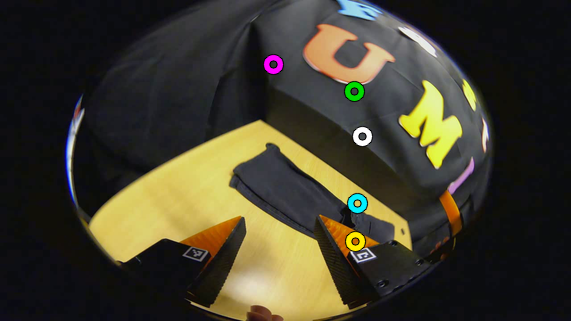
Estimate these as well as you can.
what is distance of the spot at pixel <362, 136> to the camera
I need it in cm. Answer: In camera coordinates, the spot at pixel <362, 136> has a depth of 51.2 cm.
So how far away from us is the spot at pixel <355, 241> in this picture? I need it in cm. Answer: From where the picture was taken, the spot at pixel <355, 241> is about 8.8 cm away.
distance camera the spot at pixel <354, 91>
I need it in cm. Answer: Looking through the camera, the spot at pixel <354, 91> is about 44.0 cm away.
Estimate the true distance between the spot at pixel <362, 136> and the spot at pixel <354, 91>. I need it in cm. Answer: The estimated distance from the spot at pixel <354, 91> to the spot at pixel <362, 136> is 20.8 cm.
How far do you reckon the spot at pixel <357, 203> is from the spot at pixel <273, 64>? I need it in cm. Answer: The direct distance between the spot at pixel <357, 203> and the spot at pixel <273, 64> works out to 77.5 cm.
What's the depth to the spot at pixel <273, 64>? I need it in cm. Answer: The spot at pixel <273, 64> appears at a camera distance of 47.3 cm.
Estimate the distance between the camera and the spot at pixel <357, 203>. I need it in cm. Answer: The spot at pixel <357, 203> lies at roughly 54.5 cm from the camera.
